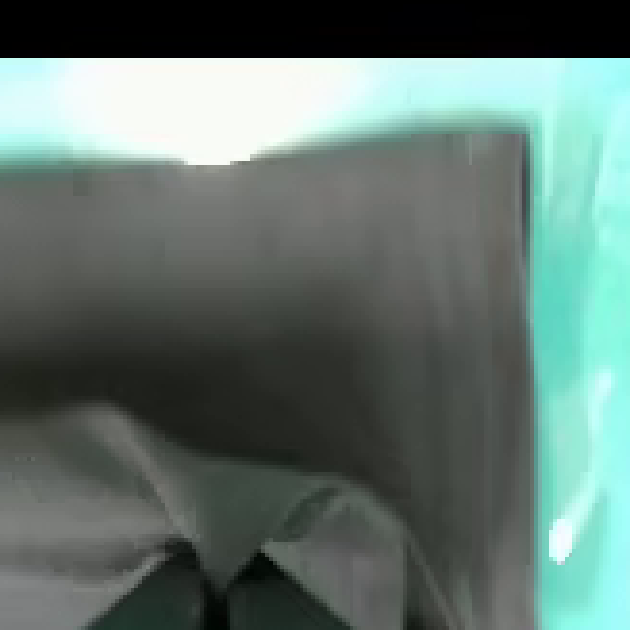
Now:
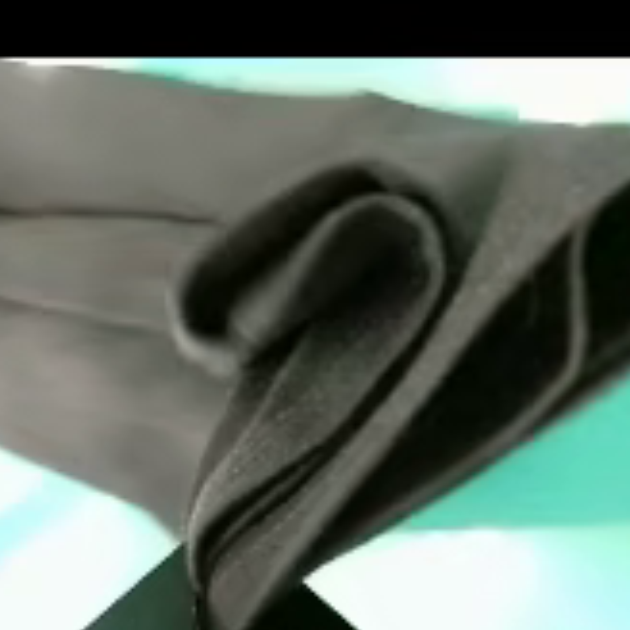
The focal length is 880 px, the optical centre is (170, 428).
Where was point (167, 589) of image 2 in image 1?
on the gripper
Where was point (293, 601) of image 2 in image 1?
on the gripper
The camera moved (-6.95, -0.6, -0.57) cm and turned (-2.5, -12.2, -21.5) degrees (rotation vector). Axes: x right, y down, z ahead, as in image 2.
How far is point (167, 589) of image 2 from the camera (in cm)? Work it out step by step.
Same point in image 1: it moves with the camera, so can't triangulate
Depth by eye ≈ 13.8 cm
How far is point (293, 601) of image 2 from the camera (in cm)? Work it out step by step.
Same point in image 1: it moves with the camera, so can't triangulate
Depth by eye ≈ 13.1 cm
